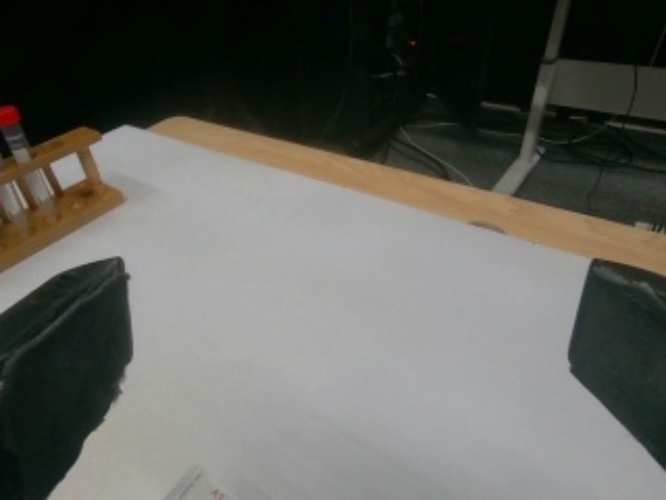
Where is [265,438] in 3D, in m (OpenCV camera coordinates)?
(-0.042, 0.117, 0.279)

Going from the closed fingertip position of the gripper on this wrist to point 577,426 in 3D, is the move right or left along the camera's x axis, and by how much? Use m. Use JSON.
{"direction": "right", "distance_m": 0.145}

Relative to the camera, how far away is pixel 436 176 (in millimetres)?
1745

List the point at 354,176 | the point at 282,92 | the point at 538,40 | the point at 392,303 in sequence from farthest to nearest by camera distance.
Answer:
the point at 538,40, the point at 282,92, the point at 354,176, the point at 392,303

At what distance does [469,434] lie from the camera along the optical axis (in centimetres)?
27.9

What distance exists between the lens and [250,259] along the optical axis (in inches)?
16.37

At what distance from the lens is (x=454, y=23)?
176.8 centimetres

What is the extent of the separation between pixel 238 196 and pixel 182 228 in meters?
0.074

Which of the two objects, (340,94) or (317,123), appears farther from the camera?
(317,123)

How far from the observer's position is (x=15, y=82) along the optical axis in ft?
3.636

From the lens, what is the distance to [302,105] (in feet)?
5.577

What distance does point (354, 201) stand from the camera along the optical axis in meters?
0.484

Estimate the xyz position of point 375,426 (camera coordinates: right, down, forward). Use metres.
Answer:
(0.026, 0.110, 0.284)

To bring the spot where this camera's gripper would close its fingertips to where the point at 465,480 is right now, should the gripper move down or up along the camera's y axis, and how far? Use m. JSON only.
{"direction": "down", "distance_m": 0.123}

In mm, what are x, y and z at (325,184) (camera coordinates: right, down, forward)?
(-9, -74, 511)

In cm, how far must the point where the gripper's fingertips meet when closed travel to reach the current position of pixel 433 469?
19.9

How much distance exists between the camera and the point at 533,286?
0.375m

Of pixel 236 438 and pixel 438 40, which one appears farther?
pixel 438 40

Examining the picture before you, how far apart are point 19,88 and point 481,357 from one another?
131.8 centimetres

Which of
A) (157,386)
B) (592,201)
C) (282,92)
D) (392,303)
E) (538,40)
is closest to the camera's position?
(157,386)

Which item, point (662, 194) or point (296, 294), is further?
point (662, 194)

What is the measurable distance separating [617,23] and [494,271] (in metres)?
1.634

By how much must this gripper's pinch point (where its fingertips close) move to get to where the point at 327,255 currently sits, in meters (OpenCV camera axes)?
(-0.007, -0.002, 0.304)

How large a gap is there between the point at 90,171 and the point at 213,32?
1.306 metres

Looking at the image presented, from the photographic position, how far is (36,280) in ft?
1.324

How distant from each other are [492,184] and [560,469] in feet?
5.000

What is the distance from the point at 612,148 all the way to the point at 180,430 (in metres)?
1.996
